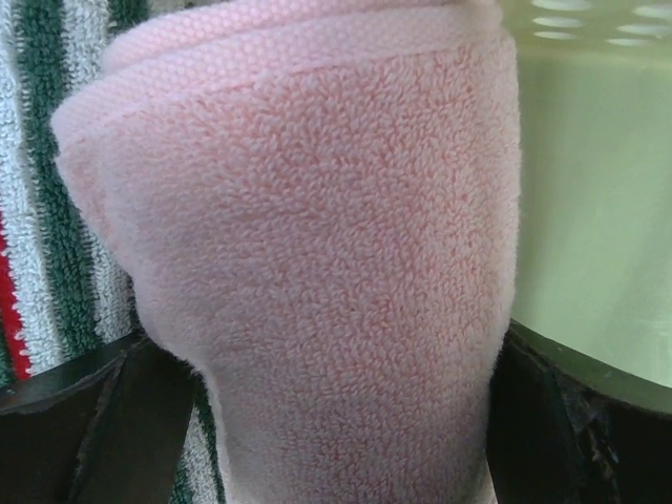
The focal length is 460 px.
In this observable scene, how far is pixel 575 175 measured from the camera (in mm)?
120

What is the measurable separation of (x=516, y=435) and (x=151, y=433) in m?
0.085

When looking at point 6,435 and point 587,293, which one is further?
point 587,293

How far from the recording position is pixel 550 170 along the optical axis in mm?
122

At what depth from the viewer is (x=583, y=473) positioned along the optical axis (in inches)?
3.03

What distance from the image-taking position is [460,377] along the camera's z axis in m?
0.091

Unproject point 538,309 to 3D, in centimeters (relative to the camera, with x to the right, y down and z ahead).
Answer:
(6.1, 1.7, 13.7)

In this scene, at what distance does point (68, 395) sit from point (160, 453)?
4.3cm

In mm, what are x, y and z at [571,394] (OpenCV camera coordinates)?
(42, 25, 81)

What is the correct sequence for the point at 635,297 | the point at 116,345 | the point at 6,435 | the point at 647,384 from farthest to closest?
the point at 635,297
the point at 116,345
the point at 647,384
the point at 6,435

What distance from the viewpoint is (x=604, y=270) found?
0.125 meters

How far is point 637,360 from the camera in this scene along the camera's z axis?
0.129 metres

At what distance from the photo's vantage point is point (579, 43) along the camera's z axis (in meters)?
0.110

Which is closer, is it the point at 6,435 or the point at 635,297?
the point at 6,435

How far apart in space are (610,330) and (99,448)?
13.1cm

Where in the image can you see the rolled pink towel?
[321, 242]

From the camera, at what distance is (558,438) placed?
3.36 inches

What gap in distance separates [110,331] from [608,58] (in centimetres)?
14.2
